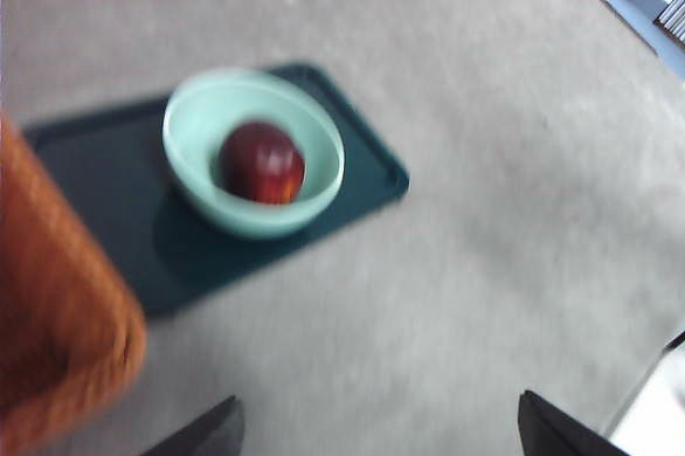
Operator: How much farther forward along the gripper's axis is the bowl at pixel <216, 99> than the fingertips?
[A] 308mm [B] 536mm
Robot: [A]
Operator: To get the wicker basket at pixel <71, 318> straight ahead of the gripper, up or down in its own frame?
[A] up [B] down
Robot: [B]
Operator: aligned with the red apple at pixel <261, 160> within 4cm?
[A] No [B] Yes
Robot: [A]
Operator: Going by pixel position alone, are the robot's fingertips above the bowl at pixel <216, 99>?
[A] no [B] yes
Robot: [A]
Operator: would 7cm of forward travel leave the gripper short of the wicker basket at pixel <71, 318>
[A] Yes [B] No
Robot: [A]
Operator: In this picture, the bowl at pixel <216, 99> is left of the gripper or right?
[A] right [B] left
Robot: [B]
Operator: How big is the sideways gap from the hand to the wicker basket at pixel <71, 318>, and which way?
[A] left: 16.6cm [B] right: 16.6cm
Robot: [A]
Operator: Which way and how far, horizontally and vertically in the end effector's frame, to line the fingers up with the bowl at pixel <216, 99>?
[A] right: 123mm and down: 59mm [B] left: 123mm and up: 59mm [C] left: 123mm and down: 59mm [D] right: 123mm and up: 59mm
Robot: [B]
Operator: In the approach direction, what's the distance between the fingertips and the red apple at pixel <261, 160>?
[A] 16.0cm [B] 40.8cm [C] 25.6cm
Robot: [C]
